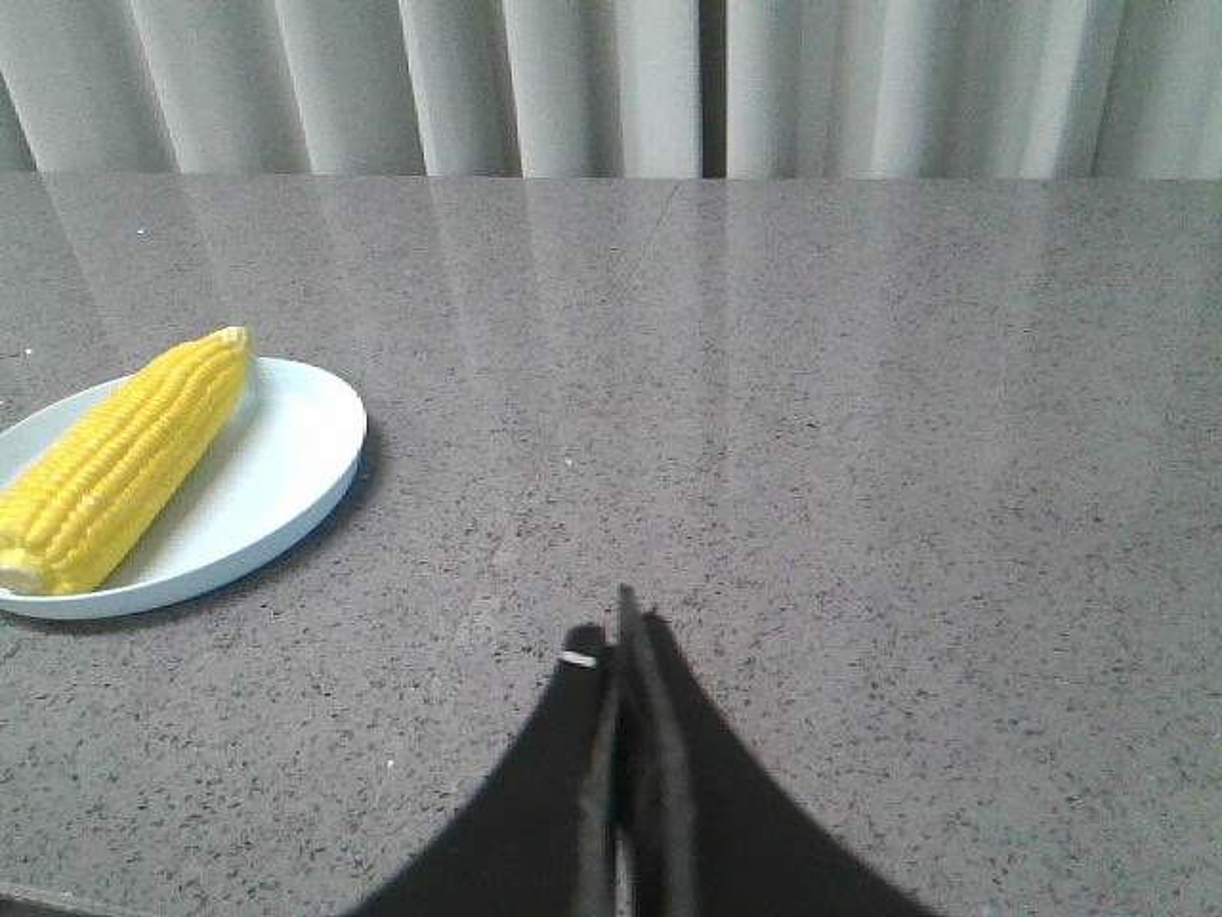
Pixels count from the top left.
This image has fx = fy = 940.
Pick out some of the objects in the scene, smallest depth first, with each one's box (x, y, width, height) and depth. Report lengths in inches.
1. yellow corn cob: [0, 327, 248, 267]; 14.2 in
2. light blue plate: [0, 357, 367, 262]; 17.9 in

